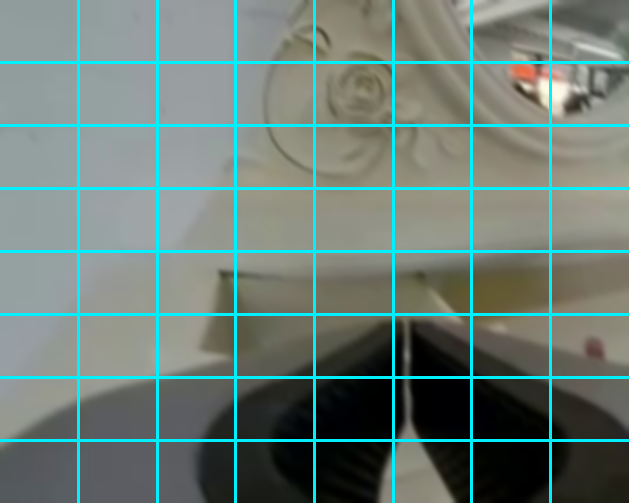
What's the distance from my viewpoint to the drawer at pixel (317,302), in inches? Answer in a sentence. The range from the camera to the drawer at pixel (317,302) is 10.0 in.
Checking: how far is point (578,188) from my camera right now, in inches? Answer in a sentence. The estimated depth of point (578,188) from the camera is 13.8 in.
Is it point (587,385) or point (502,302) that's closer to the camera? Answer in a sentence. From the camera's viewpoint, the closer of point (587,385) and point (502,302) is point (587,385).
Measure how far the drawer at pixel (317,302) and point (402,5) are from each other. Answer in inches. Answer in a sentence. Measured point to point, the drawer at pixel (317,302) and point (402,5) are 9.9 in apart.
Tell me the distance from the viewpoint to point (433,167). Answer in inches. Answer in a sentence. The distance between the lens and point (433,167) is 12.9 in.
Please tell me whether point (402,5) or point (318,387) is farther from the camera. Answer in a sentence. Given point (402,5) and point (318,387), the farther one from the lens is point (402,5).
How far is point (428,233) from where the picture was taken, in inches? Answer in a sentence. The photo places point (428,233) at a depth of 9.9 in.
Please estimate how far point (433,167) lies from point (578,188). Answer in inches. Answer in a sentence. Going straight from point (433,167) to point (578,188) covers 7.9 in.
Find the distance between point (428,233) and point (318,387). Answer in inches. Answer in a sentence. The segment joining point (428,233) and point (318,387) has a length of 7.6 in.
